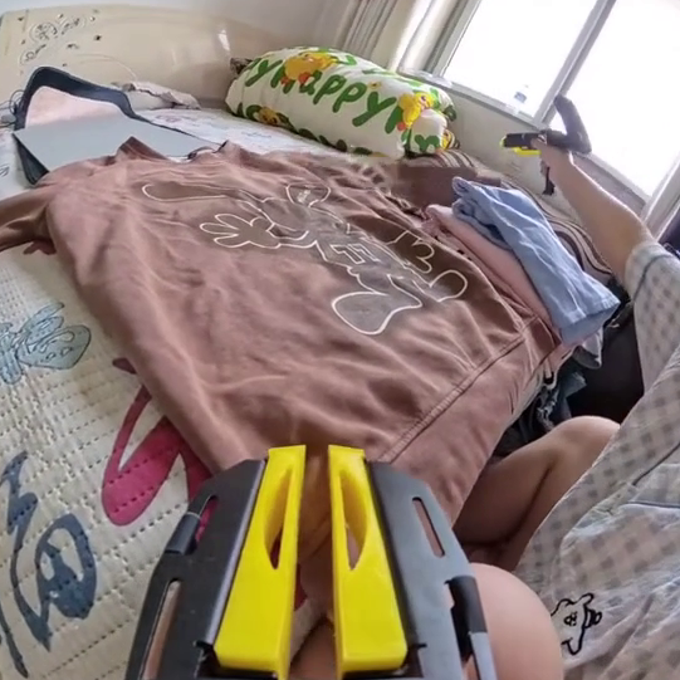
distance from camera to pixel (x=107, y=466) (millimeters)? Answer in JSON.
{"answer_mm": 151}
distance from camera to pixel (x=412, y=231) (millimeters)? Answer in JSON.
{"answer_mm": 621}
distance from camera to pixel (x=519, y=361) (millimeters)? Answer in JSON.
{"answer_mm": 436}
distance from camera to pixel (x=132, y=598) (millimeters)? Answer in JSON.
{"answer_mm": 110}
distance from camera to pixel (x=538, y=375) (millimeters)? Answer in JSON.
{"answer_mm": 625}
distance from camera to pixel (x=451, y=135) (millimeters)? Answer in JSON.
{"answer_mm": 1813}
